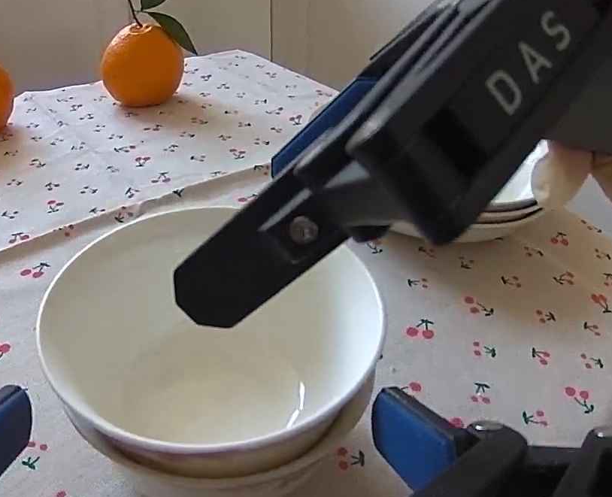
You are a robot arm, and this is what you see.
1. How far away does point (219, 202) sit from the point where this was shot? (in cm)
37.0 cm
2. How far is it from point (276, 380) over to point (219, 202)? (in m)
0.212 m
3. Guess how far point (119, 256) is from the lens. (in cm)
18.0 cm
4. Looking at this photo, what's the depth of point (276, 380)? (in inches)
7.0 in
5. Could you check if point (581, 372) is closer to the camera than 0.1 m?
nope
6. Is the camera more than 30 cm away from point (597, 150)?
nope
